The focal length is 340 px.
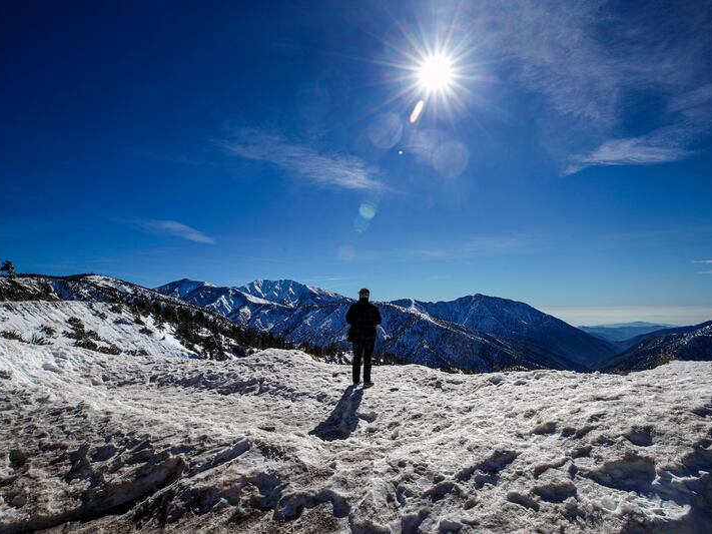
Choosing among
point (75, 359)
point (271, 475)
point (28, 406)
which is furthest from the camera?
point (75, 359)

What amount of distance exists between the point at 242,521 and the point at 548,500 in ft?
13.0

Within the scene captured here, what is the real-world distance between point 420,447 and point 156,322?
37.3 m

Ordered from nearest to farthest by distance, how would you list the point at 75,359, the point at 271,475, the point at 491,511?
the point at 491,511, the point at 271,475, the point at 75,359

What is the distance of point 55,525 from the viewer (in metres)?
4.77

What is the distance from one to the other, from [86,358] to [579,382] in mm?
18329

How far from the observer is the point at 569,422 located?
5.90 m

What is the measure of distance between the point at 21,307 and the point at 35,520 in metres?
27.2

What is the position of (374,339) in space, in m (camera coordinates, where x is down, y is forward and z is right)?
(2.52, 11.67, 0.58)

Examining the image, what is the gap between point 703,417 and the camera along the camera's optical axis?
523 centimetres

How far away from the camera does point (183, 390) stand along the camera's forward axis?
11799 mm

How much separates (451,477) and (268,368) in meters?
9.42

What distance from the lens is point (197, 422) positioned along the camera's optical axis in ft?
24.0

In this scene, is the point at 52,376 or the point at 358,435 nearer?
the point at 358,435

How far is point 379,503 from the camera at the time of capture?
4.54 metres

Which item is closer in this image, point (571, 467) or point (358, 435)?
point (571, 467)

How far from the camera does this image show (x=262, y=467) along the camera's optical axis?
5391 mm

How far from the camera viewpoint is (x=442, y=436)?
657 centimetres

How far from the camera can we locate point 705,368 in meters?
8.24

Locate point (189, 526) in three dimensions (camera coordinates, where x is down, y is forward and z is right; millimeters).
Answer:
(3452, 4373, -2216)

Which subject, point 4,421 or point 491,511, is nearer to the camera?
point 491,511

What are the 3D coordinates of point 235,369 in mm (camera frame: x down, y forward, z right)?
(4053, 13063, -4761)

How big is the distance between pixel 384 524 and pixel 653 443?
12.8 ft
